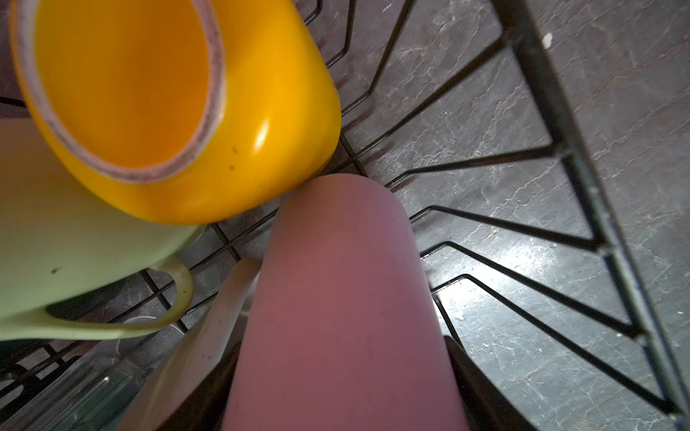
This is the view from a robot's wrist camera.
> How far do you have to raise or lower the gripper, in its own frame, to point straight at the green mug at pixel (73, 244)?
3.6 centimetres up
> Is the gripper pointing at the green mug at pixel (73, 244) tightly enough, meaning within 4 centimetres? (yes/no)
no
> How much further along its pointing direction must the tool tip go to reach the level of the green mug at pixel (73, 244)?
1.7 centimetres
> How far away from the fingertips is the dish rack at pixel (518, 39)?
10.2 centimetres
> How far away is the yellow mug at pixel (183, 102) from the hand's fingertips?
9.2 centimetres
